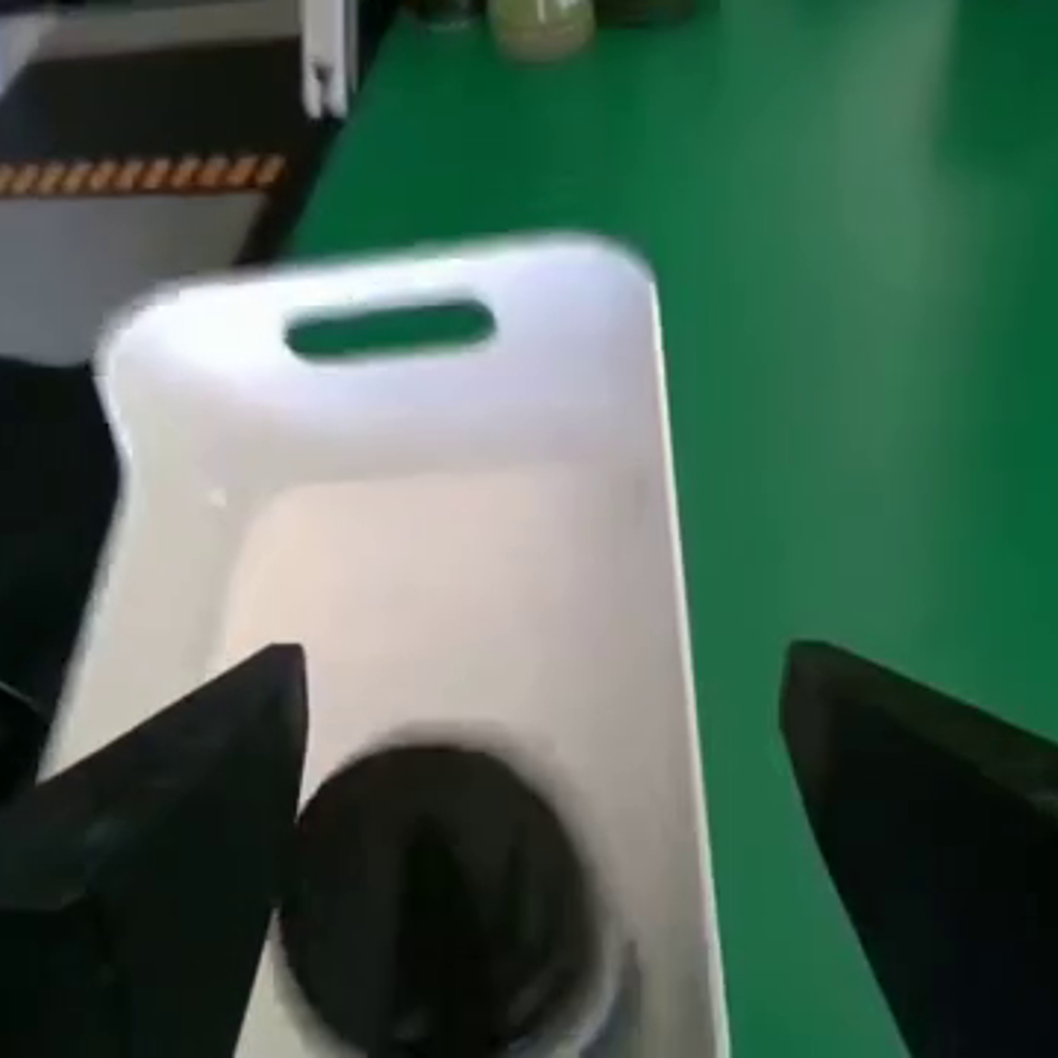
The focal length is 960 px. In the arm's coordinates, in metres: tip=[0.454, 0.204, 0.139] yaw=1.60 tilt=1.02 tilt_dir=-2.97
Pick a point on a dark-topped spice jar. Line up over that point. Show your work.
Dark-topped spice jar: pixel (439, 889)
Going straight down, the gripper lands at: (640, 952)
Error right in the image ≈ -0.023 m
Error up in the image ≈ -0.010 m (measured in the arm's xy plane; from this camera angle, the point appears above the landing spot)
Image right, in the arm's axes = (cos(yaw), sin(yaw)) = (cos(1.60), sin(1.60)) = (-0.029, 1.000)
Image up, in the arm's axes = (-sin(yaw), cos(yaw)) = (-1.000, -0.029)
Move = error right · image right + error up · image up = -0.023 · (-0.029, 1.000) + (-0.010) · (-1.000, -0.029) = (0.011, -0.023) m
New position = tip + move = (0.454, 0.204) + (0.011, -0.023) = (0.465, 0.181) m
Length of the move = √(0.011² + (-0.023)²) = 0.025 m
Lined up before moving (within 0.02 m)? 0.025 ≥ 0.02, so no
